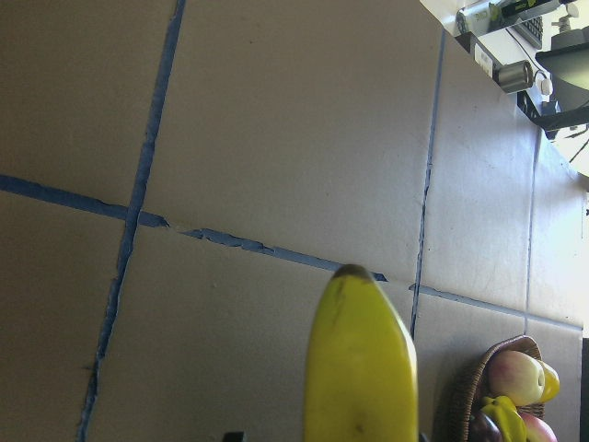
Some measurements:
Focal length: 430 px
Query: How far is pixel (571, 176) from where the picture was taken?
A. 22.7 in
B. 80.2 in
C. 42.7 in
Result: C
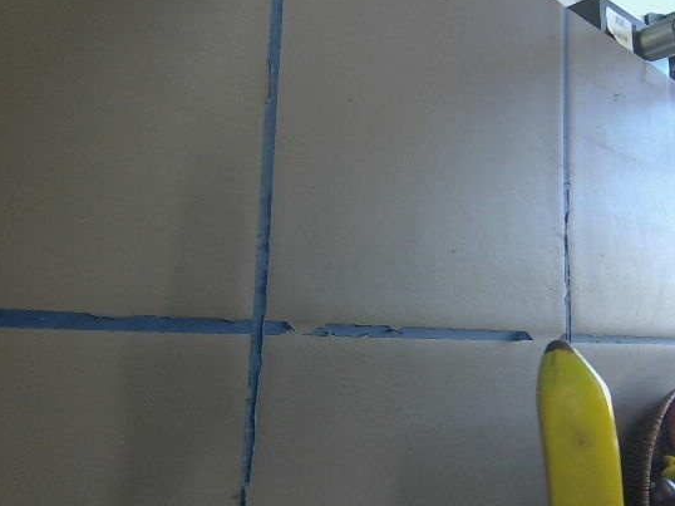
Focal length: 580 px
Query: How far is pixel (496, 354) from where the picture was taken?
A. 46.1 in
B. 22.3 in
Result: B
